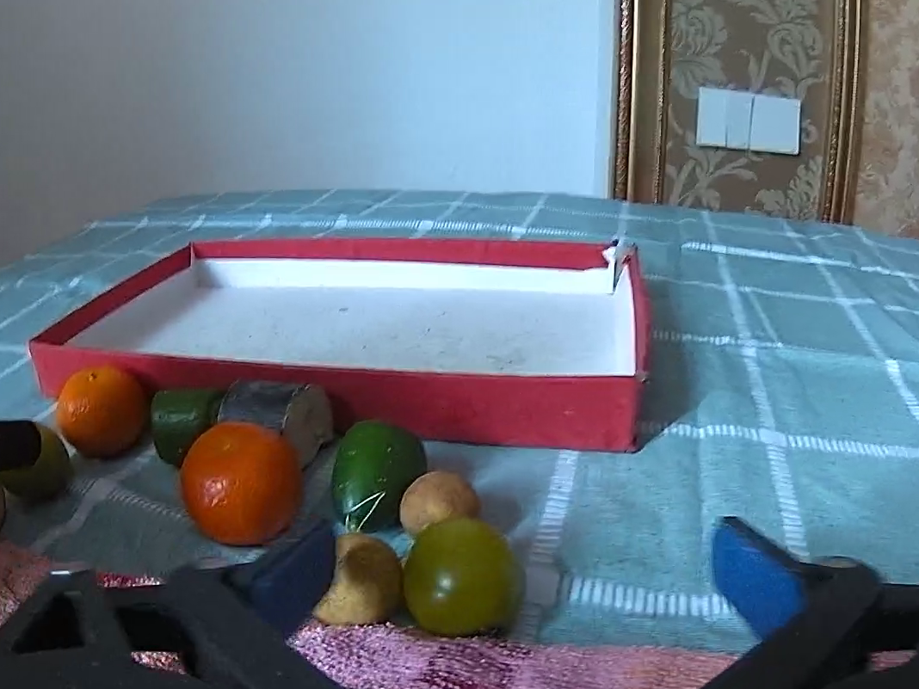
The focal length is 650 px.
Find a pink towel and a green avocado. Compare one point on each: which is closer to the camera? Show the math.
Pink towel: at (532, 668), depth ≈ 14.8 cm
Green avocado: at (379, 462), depth ≈ 21.1 cm
Comparison: 14.8 < 21.1
Closer to the camera: pink towel
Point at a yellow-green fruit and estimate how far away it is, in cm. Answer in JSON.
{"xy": [460, 578], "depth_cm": 16.3}
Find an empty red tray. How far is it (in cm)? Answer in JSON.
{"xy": [360, 397], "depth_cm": 25.4}
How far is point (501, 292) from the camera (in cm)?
41.8
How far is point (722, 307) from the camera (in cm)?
41.8
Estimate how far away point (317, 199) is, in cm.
72.1
